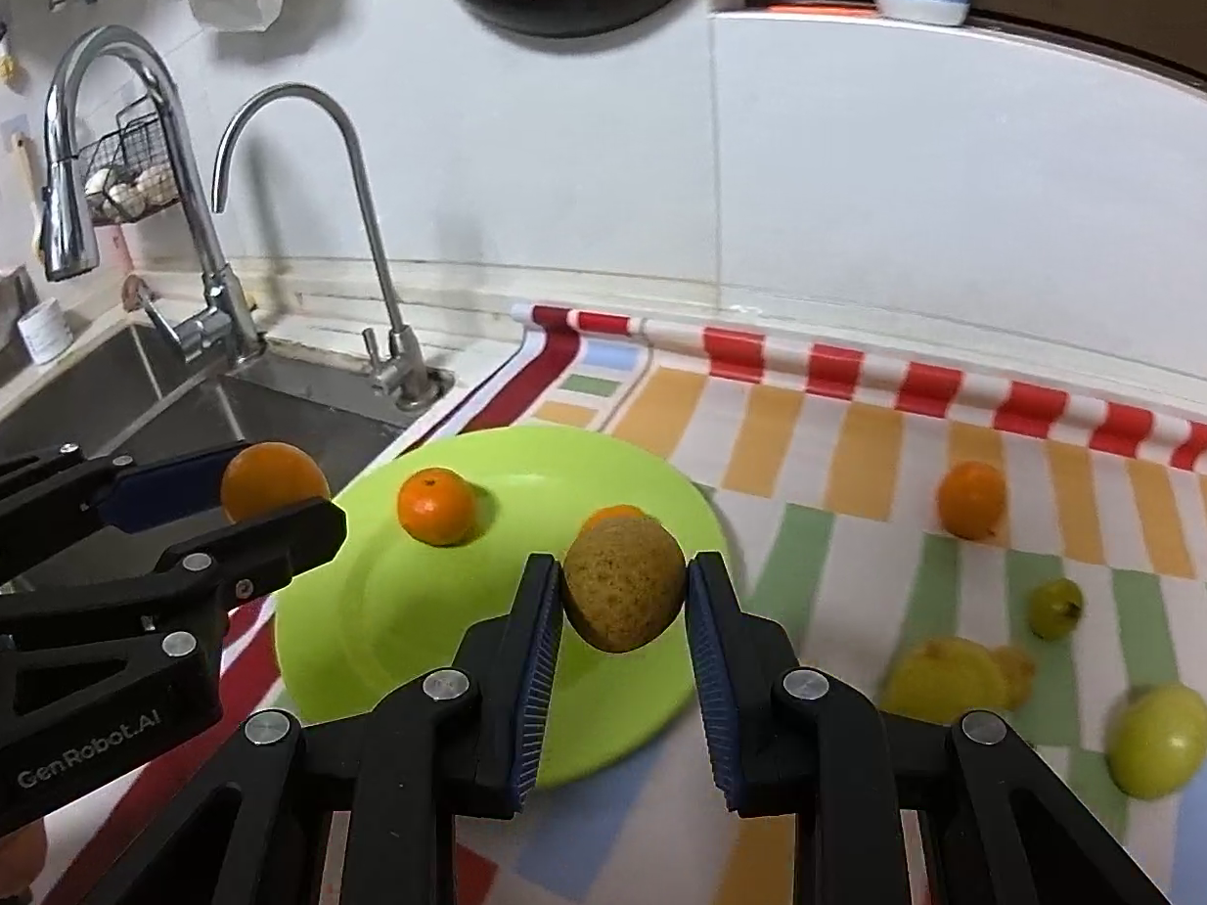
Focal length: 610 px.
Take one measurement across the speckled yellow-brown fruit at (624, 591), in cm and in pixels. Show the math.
True size ~ 2.7 cm
Opposite edges: (621, 517), (628, 651)
Size in the image = sqrt((628 - 621)**2 + (651 - 517)**2) = 134 px
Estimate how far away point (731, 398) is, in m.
0.40
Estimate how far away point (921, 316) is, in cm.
35.5
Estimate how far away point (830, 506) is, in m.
0.31
